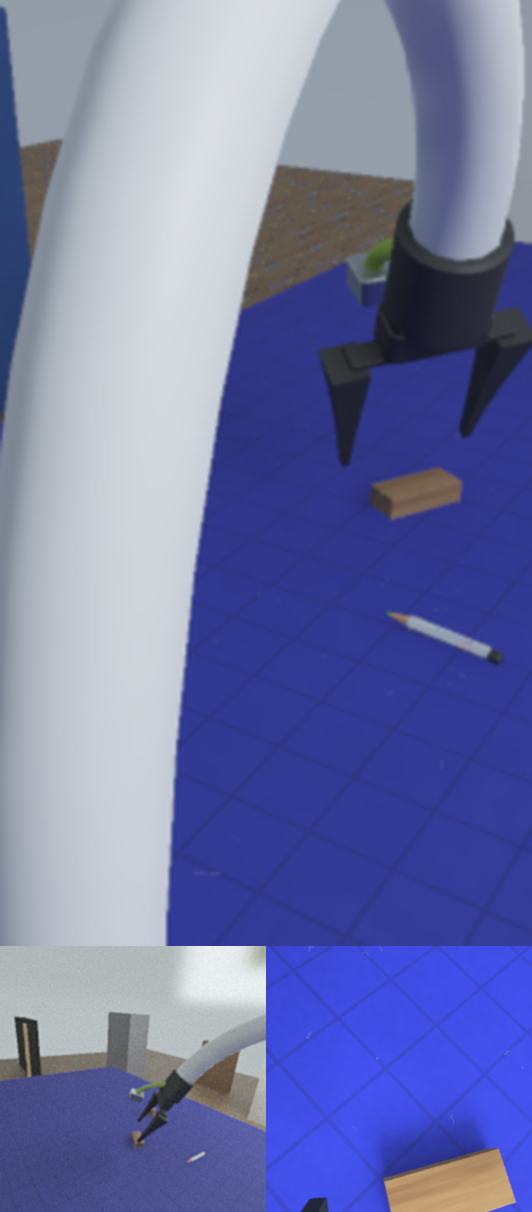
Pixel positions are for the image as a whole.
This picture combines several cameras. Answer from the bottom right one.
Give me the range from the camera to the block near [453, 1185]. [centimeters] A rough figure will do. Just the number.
14
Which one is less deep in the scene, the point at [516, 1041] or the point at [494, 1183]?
point at [494, 1183]
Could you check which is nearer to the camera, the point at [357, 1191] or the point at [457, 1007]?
point at [357, 1191]
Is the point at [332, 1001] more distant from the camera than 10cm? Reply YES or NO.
YES.
